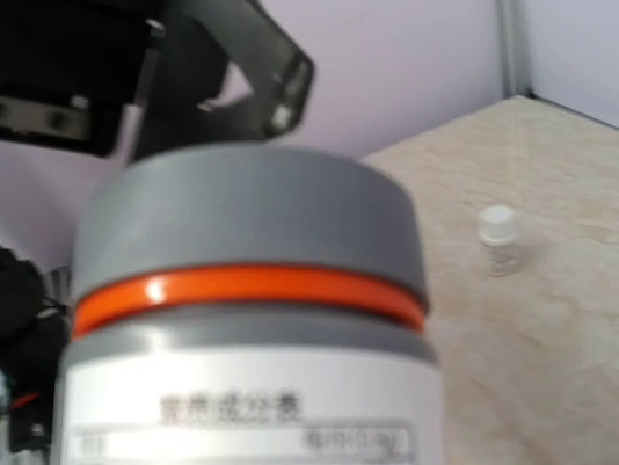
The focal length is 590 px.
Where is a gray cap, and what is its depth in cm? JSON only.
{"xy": [244, 204], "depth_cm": 6.3}
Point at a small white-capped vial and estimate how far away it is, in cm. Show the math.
Pixel: (496, 231)
Edges: (481, 243), (517, 238)
Apparent size = √((517 − 481)² + (243 − 238)²) = 36 px
True size ≈ 3.3 cm
Depth = focal length × true size ÷ apparent size = 590 × 3.3 ÷ 36 = 54.1 cm
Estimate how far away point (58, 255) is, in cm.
77.6
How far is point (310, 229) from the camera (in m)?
0.063
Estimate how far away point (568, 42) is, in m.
0.749
